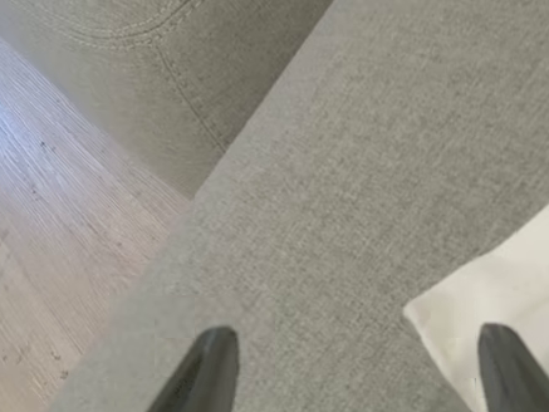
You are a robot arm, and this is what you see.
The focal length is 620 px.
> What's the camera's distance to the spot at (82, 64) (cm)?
Somewhere near 38.2 cm.
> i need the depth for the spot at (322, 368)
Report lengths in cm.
Approximately 14.2 cm.
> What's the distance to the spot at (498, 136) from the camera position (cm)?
About 14.1 cm from the camera.
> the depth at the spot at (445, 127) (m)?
Around 0.152 m.
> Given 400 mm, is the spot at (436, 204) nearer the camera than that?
Yes.
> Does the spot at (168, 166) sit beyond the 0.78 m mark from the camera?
No.
